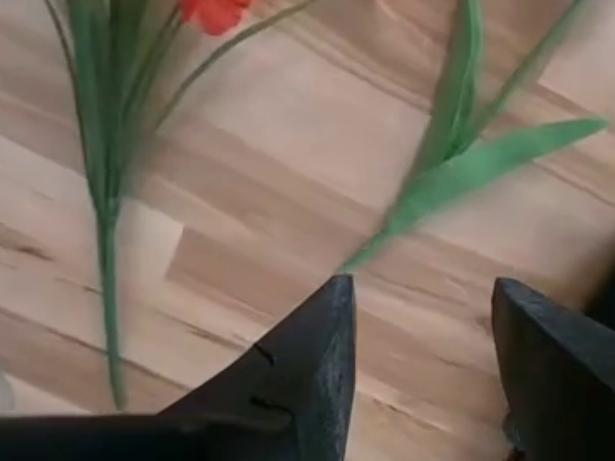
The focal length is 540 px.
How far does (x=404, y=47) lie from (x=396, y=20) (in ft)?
0.037

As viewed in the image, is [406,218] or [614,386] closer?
[614,386]

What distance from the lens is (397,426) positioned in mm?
287

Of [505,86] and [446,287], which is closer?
[505,86]

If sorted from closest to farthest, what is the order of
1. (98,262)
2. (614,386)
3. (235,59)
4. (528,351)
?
(614,386) → (528,351) → (235,59) → (98,262)

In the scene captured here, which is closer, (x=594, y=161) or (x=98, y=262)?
(x=594, y=161)

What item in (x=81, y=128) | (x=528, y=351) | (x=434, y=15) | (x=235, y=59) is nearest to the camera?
(x=528, y=351)

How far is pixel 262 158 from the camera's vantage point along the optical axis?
0.250 meters

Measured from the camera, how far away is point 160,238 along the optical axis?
275 millimetres

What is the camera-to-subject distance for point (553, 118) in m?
0.216

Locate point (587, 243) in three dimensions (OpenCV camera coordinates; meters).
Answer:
(0.127, 0.006, 0.231)

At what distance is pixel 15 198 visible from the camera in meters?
0.284

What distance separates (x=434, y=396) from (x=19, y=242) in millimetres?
224

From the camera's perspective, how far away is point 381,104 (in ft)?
0.753

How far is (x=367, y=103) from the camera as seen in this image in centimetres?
23.1

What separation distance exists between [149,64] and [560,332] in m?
0.211

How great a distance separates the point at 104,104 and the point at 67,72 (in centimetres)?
2.7

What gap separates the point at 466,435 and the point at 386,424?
0.139ft

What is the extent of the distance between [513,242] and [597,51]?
0.292 ft

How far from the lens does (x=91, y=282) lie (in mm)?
293

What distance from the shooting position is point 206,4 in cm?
20.0

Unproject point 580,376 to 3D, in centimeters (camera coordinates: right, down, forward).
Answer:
(3.5, 1.9, 6.6)

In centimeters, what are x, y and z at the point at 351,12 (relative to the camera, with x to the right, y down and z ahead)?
(1.8, -9.0, 21.9)
